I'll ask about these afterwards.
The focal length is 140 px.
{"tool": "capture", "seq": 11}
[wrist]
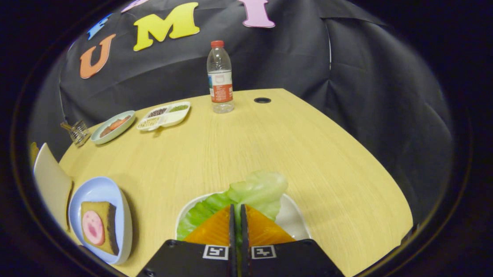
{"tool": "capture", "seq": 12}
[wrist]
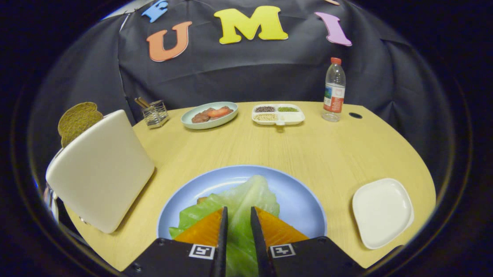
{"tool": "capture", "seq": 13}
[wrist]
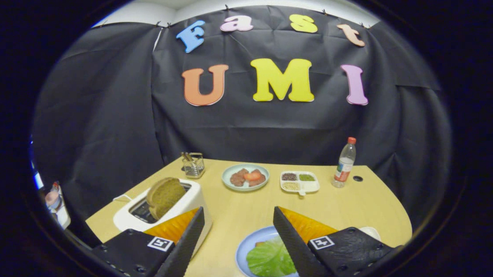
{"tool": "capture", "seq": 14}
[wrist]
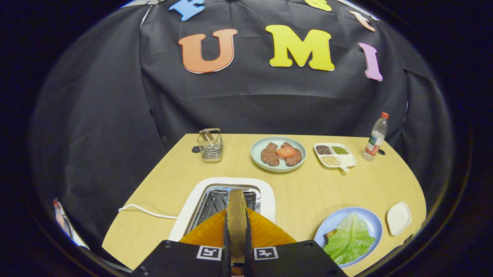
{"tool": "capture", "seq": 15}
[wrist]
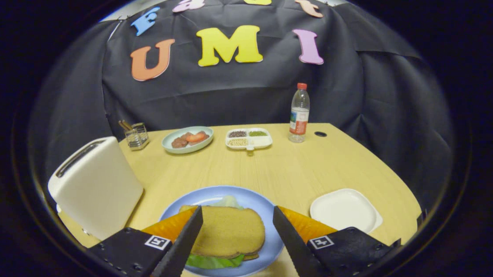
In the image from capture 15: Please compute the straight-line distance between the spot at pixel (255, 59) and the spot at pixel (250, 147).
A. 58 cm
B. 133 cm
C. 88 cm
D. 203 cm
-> A
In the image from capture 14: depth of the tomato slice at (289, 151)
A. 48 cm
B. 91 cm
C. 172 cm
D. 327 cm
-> A
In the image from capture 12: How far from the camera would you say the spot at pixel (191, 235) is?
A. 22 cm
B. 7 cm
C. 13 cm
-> B
